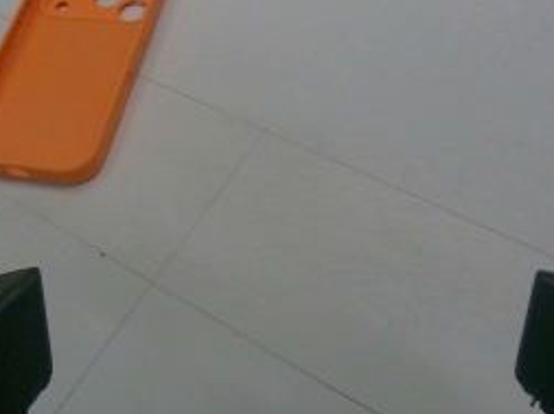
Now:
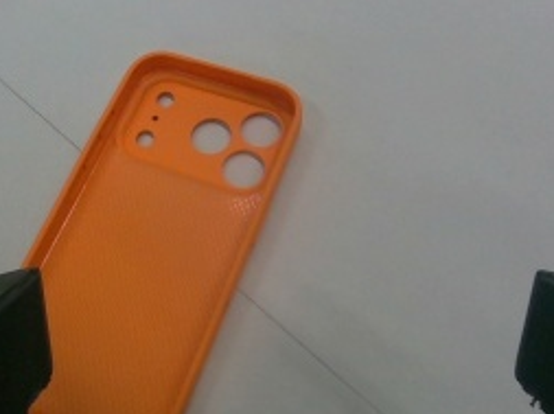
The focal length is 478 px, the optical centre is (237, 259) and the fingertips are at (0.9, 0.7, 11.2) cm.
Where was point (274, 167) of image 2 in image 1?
[154, 6]
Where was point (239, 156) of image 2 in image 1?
[130, 5]
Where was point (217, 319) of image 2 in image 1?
[124, 84]
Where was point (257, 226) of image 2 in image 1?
[147, 37]
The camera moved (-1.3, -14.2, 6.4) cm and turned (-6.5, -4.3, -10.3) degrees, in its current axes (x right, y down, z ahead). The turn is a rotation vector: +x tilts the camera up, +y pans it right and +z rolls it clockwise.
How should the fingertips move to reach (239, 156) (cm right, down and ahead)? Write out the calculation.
Same point in image 1: (130, 5)
Lens distortion: small
Without the rotation = (130, 5) rotated by (6.5, 4.3, 10.3) degrees = (215, -79)
Disparity in y = -79 - 156 = -235 px
Pixels from centre = -79 - 259 = -338 px
Depth = (focal length · move down - pixels from centre · move ahead) / disparity = (478 · (-14.2) - (-338) · 6.4) / (-235) = (-6787.6 - (-2163.2)) / (-235) = -4624.4 / (-235) = 19.7 cm
Right of the camera = (x - centre x) · depth / focal length = (239 - 237) · 19.7 / 478 = 0.1 cm
Down from the camera = (y - centre y) · depth / focal length = (156 - 259) · 19.7 / 478 = -4.2 cm
Offset = (right, down, depth) - fingertips = (0.1, -4.2, 19.7) - (0.9, 0.7, 11.2) = (-0.8, -4.9, 8.5) cm
Would closing now pinch that exact spot? no
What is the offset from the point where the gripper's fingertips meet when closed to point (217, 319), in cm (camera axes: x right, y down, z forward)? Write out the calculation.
Same point in image 1: (124, 84)
Lens distortion: small
Without the rotation = (124, 84) rotated by (6.5, 4.3, 10.3) degrees = (195, 7)
Disparity in y = 7 - 319 = -312 px
Pixels from centre = 7 - 259 = -252 px
Depth = (focal length · move down - pixels from centre · move ahead) / disparity = (478 · (-14.2) - (-252) · 6.4) / (-312) = (-6787.6 - (-1612.8)) / (-312) = -5174.8 / (-312) = 16.6 cm
Right of the camera = (x - centre x) · depth / focal length = (217 - 237) · 16.6 / 478 = -0.7 cm
Down from the camera = (y - centre y) · depth / focal length = (319 - 259) · 16.6 / 478 = 2.1 cm
Offset = (right, down, depth) - fingertips = (-0.7, 2.1, 16.6) - (0.9, 0.7, 11.2) = (-1.6, 1.4, 5.4) cm
Would closing now pinch that exact spot? no
